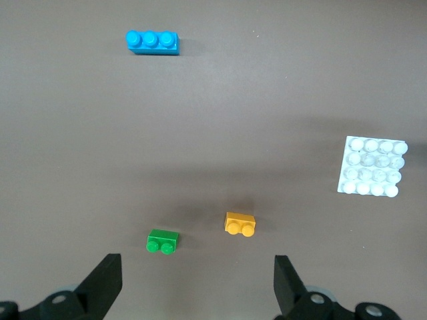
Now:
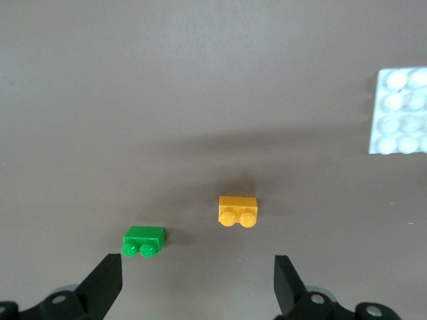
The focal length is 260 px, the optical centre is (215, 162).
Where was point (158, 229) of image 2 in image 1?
[175, 233]
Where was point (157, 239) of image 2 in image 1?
[174, 240]
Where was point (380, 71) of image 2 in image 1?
[347, 137]
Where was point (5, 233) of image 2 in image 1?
[45, 224]
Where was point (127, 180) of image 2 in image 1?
[157, 191]
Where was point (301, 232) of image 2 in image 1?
[284, 246]
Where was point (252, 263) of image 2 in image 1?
[244, 268]
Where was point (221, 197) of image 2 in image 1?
[227, 212]
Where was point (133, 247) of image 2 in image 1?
[157, 244]
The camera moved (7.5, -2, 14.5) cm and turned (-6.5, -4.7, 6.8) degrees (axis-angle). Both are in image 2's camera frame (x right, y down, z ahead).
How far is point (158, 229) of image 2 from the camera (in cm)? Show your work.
Match in image 1: (175, 233)
Lens distortion: small
Without the rotation = (175, 233) rotated by (6.5, 4.7, -6.8) degrees = (204, 205)
Shift in x = 204 - 158 = 46 px
Pixels from centre = 204 - 215 = -11 px
Depth = (focal length · move right - pixels from centre · move ahead) / shift = (260 · 7.5 - (-11) · 14.5) / 46 = (1950 - (-159.5)) / 46 = 2109.5 / 46 = 45.9 cm
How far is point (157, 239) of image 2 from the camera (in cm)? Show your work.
Match in image 1: (174, 240)
Lens distortion: small
Without the rotation = (174, 240) rotated by (6.5, 4.7, -6.8) degrees = (204, 211)
Shift in x = 204 - 157 = 47 px
Pixels from centre = 204 - 215 = -11 px
Depth = (focal length · move right - pixels from centre · move ahead) / shift = (260 · 7.5 - (-11) · 14.5) / 47 = (1950 - (-159.5)) / 47 = 2109.5 / 47 = 44.9 cm
